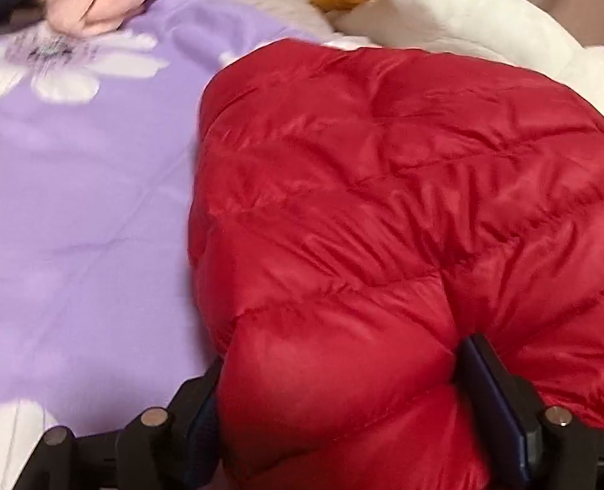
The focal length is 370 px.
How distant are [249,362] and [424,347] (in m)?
0.046

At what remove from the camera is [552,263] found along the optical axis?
0.098 meters

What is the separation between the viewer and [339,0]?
429 mm

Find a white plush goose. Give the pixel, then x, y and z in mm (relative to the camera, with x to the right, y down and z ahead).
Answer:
(479, 15), at (201, -282, 343)

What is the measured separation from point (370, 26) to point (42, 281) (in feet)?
1.493

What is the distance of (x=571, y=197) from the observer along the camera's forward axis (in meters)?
0.105

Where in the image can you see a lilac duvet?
[25,214]

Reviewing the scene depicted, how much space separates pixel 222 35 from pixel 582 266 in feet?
1.175

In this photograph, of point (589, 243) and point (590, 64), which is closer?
point (589, 243)

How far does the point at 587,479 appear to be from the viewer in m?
0.043

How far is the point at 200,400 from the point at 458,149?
0.374ft

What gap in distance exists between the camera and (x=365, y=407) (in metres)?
0.081

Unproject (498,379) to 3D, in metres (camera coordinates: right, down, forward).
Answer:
(0.048, 0.034, 0.078)

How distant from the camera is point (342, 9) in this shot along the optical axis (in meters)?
0.437

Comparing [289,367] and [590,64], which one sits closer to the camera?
[289,367]

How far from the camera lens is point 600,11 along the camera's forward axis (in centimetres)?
65.8

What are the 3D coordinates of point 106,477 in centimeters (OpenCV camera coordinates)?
(-4.8, 5.2, 6.4)

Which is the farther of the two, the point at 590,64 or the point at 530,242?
the point at 590,64

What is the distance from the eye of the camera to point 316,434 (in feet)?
0.257
